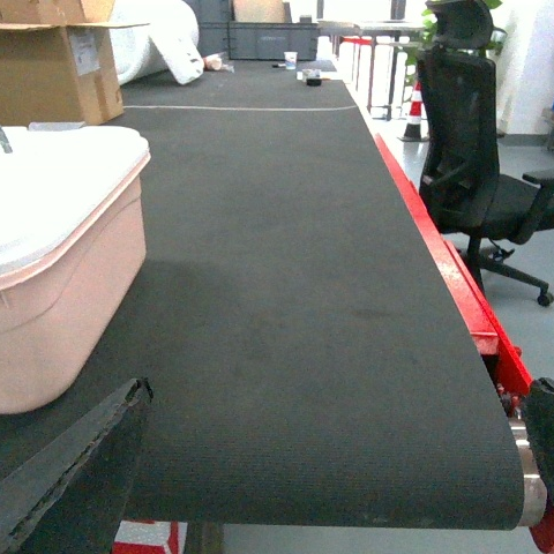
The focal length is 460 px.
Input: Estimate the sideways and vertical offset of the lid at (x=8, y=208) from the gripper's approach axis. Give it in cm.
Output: 21.7 centimetres to the left, 4.7 centimetres down
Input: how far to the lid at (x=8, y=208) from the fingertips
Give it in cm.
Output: 32.6 centimetres
